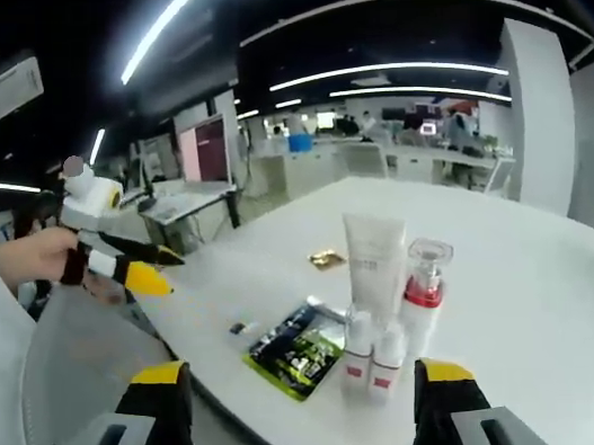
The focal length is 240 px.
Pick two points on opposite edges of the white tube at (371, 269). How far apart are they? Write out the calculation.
Actual size: about 5.3 cm
Opposite edges: (349, 269), (404, 269)
Size in pixels = 404 - 349 = 55 px
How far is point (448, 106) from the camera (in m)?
3.231
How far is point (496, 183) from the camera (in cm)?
125.0
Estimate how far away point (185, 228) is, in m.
0.992
